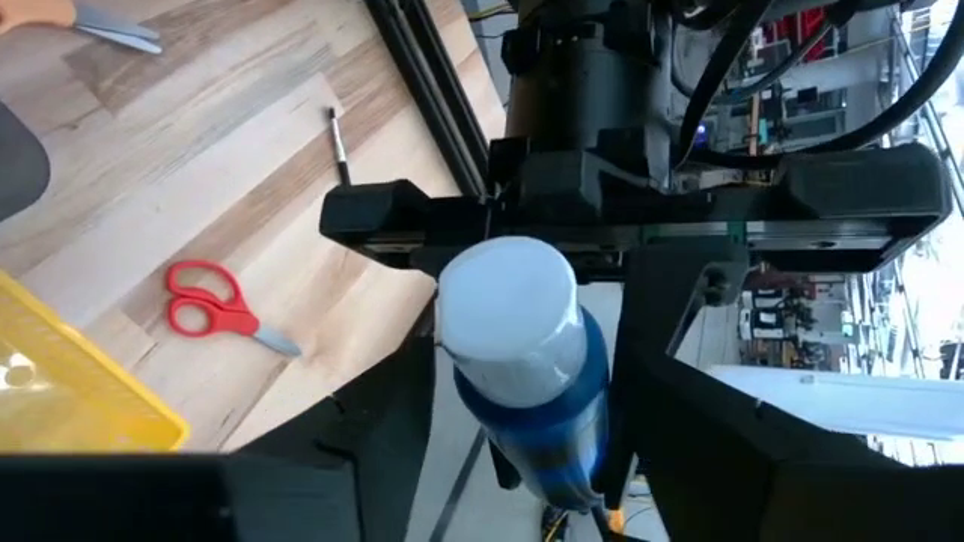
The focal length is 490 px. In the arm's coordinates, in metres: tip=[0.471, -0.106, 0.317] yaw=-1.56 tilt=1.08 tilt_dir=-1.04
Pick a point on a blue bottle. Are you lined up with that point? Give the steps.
Blue bottle: pixel (530, 362)
Going straight down, the gripper lands at: (529, 356)
Error right in the picture ~ -0.020 m
Error up in the picture ~ 0.001 m
Picture right, in the arm's axes = (cos(yaw), sin(yaw)) = (cos(-1.56), sin(-1.56)) = (0.011, -1.000)
Picture up, in the arm's axes = (-sin(yaw), cos(yaw)) = (1.000, 0.011)
Move = error right * picture right + error up * picture up = -0.020 * (0.011, -1.000) + 0.001 * (1.000, 0.011) = (0.001, 0.020) m
Goal = tip + move = (0.471, -0.106) + (0.001, 0.020) = (0.472, -0.086) m
Distance to move = sqrt(0.001**2 + 0.020**2) = 0.02002 m
Lined up (within 0.02 m)? 0.02002 >= 0.02, so no
